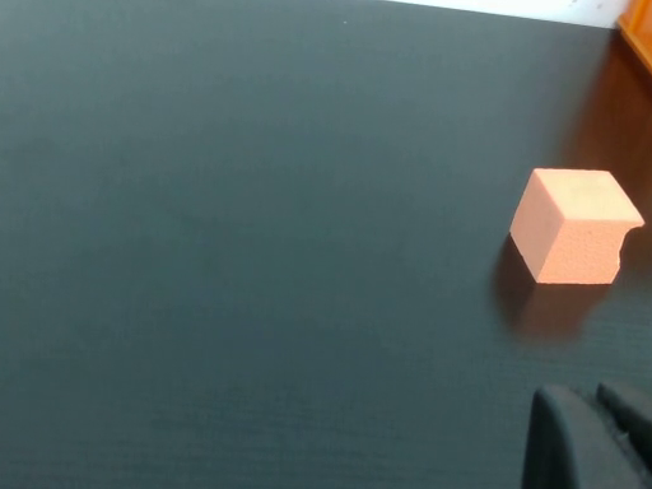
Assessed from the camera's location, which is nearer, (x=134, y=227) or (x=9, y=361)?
(x=9, y=361)

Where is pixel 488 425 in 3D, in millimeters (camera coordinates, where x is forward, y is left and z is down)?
(279, -58, 65)

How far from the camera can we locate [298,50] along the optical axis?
1.586ft

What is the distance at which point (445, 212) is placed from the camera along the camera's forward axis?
0.38 m

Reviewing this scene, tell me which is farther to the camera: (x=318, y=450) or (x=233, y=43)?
(x=233, y=43)

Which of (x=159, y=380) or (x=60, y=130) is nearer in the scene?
(x=159, y=380)

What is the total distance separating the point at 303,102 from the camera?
1.429 ft

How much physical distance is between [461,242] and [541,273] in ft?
0.12

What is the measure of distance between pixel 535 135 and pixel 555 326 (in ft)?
0.52

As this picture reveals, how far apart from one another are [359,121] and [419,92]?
0.06 metres

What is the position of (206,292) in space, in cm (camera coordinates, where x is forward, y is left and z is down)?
(30.7, 4.8, 1.9)

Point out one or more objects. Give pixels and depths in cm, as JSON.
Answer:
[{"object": "nearby cube", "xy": [574, 228], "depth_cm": 32.7}]

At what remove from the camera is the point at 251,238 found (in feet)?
1.10

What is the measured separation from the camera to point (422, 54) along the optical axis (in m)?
0.51

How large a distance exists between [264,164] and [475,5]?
0.28 m

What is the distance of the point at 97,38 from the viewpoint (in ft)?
1.49

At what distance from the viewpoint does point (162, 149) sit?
378 mm

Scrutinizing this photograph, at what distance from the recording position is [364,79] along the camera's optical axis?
18.39 inches
